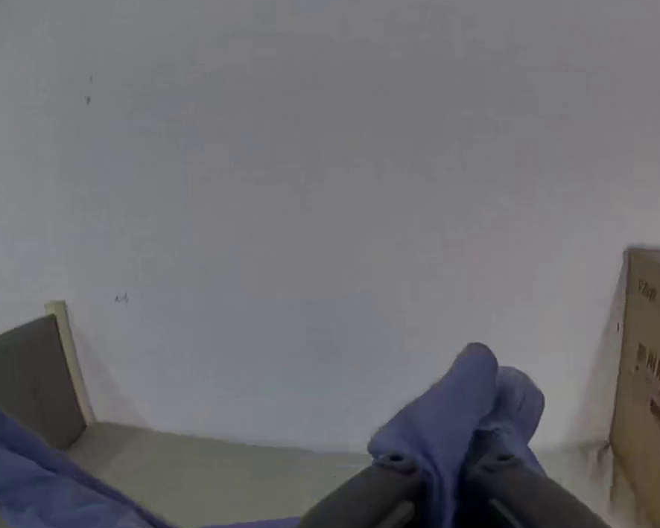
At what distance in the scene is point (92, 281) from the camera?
3.787ft

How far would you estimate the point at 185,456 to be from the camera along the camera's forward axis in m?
1.03

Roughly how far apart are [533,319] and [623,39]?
670 mm

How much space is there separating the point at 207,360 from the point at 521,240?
0.82 meters

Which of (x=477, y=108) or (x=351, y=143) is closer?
(x=477, y=108)

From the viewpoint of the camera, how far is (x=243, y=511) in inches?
31.50

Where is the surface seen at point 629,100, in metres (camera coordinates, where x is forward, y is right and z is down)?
(0.695, 0.615, -0.361)

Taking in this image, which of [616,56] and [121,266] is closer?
[616,56]

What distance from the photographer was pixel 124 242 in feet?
3.59

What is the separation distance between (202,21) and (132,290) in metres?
0.71

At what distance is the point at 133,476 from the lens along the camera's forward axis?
0.93 meters

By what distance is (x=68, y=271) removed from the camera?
1.18 meters

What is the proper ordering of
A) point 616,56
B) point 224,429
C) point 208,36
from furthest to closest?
1. point 224,429
2. point 208,36
3. point 616,56

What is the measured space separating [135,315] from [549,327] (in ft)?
3.49

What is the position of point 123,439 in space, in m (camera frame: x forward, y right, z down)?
(1.116, -0.635, 0.496)

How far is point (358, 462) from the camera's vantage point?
0.94 m

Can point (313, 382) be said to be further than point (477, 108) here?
Yes

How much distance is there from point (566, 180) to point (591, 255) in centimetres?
17.3

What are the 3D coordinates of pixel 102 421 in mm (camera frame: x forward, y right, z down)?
(1222, -765, 491)

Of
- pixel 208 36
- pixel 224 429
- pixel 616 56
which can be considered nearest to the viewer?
pixel 616 56

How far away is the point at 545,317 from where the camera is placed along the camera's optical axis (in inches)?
32.69

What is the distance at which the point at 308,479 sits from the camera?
2.933ft

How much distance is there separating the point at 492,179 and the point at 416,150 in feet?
0.56
